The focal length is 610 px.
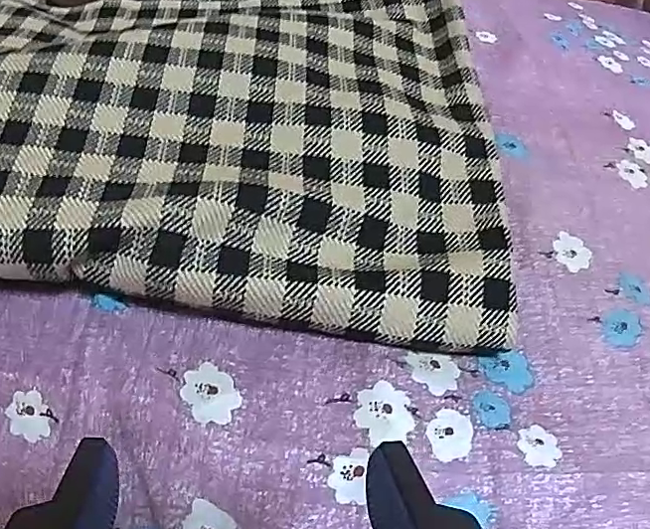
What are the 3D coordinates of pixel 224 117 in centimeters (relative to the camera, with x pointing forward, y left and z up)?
(26.2, 4.4, 6.5)

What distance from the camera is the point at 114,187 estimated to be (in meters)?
0.225

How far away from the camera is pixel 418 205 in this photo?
26.2 centimetres

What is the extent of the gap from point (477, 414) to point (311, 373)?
0.210 ft

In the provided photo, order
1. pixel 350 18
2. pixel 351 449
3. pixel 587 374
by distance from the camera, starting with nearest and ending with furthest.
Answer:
pixel 351 449
pixel 587 374
pixel 350 18

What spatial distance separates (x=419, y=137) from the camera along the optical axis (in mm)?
275

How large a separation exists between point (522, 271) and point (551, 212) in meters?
0.055

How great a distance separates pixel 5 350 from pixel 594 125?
1.237 feet

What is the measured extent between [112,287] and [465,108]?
0.197m

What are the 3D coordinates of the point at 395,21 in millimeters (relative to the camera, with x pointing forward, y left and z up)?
(343, -45, 144)

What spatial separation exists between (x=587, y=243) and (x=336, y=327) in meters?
0.154

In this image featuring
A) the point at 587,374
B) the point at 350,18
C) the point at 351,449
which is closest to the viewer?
the point at 351,449

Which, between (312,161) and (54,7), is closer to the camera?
(312,161)

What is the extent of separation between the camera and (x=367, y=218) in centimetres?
24.8

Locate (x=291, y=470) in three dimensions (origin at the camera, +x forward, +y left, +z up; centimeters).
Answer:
(19.1, 1.0, -6.7)

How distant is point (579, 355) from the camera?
0.799 feet

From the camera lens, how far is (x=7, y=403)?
189 millimetres

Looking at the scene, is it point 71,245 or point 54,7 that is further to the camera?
point 54,7

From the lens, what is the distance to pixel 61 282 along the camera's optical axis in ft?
0.763

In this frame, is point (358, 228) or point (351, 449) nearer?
point (351, 449)

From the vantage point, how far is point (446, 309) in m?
0.231

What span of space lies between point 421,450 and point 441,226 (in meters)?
0.100

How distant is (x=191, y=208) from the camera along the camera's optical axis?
218 millimetres
